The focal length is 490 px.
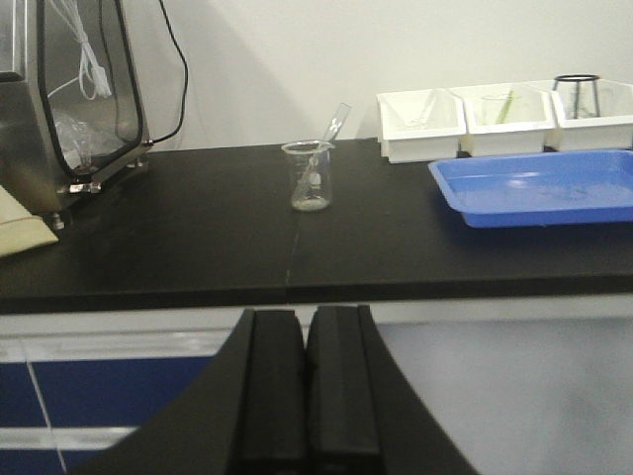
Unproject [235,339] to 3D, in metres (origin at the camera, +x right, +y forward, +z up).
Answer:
(-0.016, 0.105, -0.026)

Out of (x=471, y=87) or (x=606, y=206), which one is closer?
(x=606, y=206)

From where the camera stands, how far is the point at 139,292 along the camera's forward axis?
1.859 ft

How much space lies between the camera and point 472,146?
949 millimetres

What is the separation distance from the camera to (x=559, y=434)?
104.4 centimetres

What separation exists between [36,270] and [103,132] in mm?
408

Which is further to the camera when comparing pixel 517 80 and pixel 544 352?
pixel 517 80

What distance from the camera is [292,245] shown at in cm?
64.4

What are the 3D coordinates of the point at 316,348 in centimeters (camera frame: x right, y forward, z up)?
(0.2, 10.0, -2.7)

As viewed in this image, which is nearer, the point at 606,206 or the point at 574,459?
the point at 606,206

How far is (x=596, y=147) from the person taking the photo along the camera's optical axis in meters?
0.928

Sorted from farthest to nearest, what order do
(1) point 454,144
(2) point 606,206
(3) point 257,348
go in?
(1) point 454,144 > (2) point 606,206 > (3) point 257,348

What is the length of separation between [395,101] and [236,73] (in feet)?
1.281

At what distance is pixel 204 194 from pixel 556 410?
33.12 inches

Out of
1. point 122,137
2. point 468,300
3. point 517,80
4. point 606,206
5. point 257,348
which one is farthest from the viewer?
point 517,80

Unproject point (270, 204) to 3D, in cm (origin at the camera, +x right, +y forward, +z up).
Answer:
(-6.3, 80.5, 2.5)

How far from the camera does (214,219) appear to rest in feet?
2.514

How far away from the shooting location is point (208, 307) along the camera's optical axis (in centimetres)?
56.6

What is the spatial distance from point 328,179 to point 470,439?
69.6 centimetres

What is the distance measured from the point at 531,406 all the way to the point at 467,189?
1.761ft

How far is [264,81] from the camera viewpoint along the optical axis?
1196 millimetres

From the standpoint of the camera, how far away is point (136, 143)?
1.094 meters
